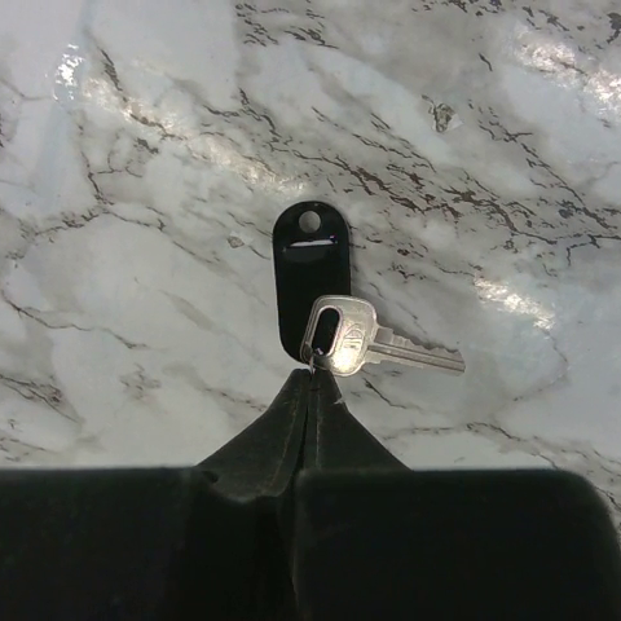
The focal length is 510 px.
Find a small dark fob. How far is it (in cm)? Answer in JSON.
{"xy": [308, 278], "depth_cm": 15.5}
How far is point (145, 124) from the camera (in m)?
0.144
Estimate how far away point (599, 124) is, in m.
0.124
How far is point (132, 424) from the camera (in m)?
0.202
